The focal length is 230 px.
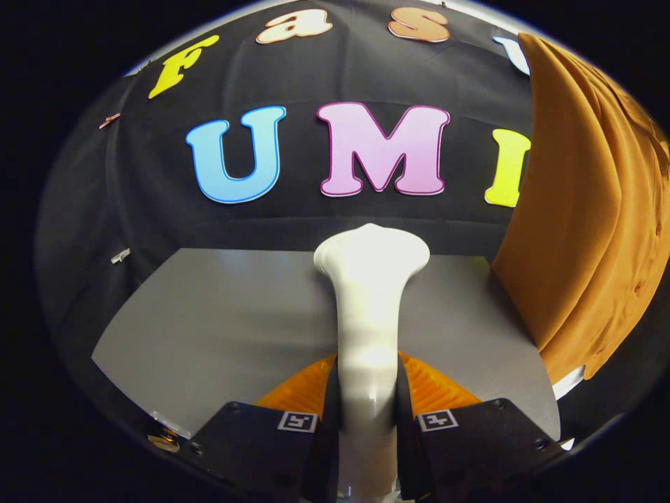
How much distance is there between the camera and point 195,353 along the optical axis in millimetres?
175

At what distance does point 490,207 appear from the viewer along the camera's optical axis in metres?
0.618

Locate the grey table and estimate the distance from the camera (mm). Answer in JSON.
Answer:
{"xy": [217, 328], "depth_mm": 208}

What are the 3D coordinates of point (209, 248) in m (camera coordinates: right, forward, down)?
(-0.468, 0.754, -0.018)

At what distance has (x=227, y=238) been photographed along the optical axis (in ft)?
2.399

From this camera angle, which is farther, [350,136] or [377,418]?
[350,136]

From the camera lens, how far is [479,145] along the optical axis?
51.9cm

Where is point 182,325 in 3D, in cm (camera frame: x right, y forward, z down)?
(-18.0, 20.7, 9.2)

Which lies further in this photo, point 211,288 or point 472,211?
point 472,211

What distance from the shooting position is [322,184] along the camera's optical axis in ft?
2.068

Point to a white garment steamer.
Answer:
(369, 307)

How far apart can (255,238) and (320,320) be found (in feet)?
1.929

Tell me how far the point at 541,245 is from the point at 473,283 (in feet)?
0.343

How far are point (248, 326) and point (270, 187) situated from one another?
0.532m

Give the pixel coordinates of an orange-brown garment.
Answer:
[587, 223]

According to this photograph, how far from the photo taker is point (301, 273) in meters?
0.279

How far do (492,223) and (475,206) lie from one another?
0.355 ft

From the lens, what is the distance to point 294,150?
0.577 meters

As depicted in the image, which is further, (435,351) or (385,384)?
(435,351)

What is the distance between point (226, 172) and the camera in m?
0.607
